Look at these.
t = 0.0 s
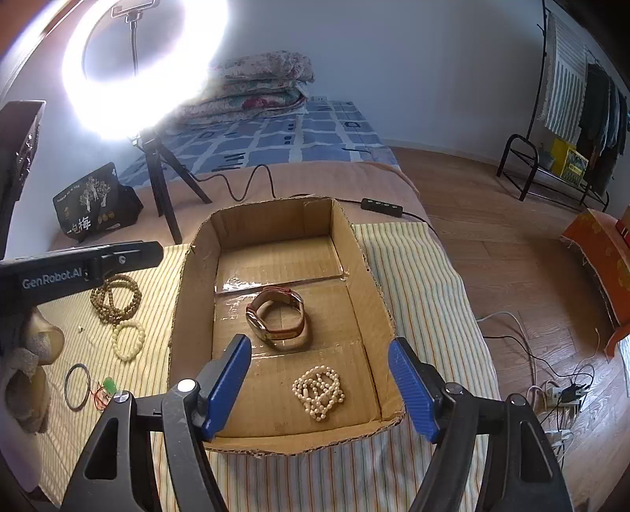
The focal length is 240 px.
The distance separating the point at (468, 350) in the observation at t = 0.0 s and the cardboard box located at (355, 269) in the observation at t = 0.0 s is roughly 16 cm.
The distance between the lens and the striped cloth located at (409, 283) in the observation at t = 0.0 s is 28 cm.
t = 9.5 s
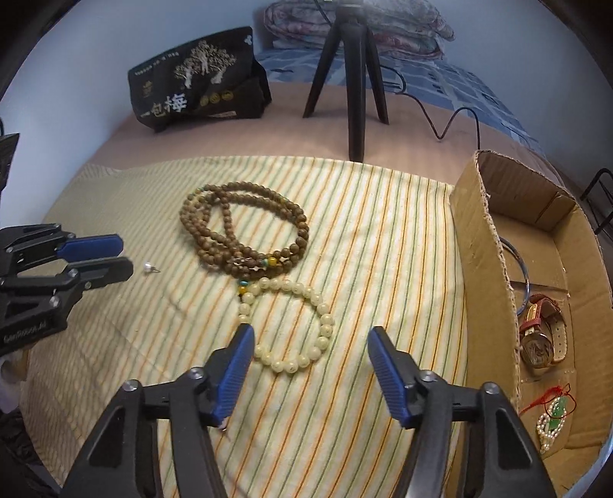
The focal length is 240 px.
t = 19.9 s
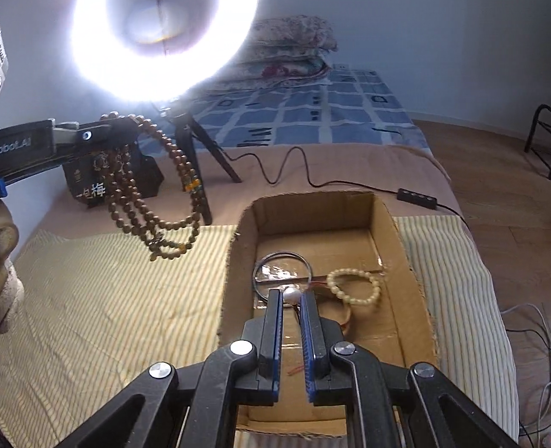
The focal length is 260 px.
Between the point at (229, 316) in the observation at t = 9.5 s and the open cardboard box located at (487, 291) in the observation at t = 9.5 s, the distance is 16 cm.
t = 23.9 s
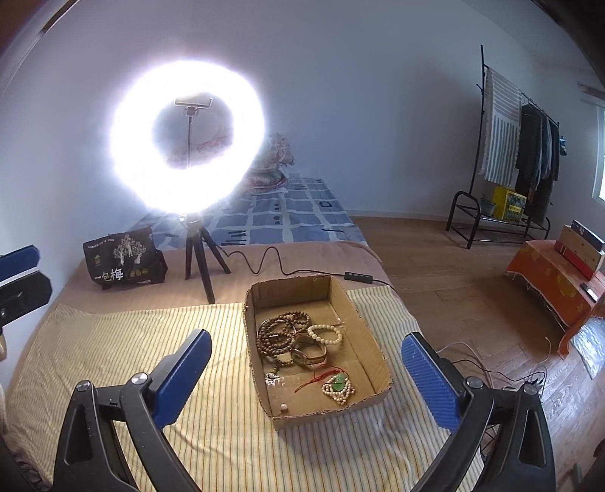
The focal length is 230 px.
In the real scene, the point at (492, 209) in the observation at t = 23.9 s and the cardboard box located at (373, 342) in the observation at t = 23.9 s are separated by 192 cm, point to point.
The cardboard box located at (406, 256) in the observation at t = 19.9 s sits 24 cm from the camera.
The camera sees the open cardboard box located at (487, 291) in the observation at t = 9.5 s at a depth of 11 cm.
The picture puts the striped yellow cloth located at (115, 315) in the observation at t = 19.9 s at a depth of 30 cm.
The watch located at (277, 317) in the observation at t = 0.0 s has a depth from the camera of 25 cm.
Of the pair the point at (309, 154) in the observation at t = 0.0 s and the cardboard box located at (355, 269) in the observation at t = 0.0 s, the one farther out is the point at (309, 154) in the observation at t = 0.0 s.
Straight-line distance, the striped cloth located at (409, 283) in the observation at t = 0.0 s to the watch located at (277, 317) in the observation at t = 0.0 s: 16 cm.
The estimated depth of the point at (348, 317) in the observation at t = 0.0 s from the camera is 25 cm.
